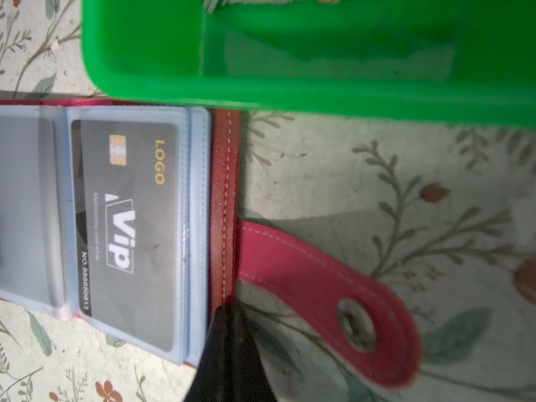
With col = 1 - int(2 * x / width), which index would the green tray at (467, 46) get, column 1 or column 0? column 0
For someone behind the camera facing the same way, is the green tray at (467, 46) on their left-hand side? no
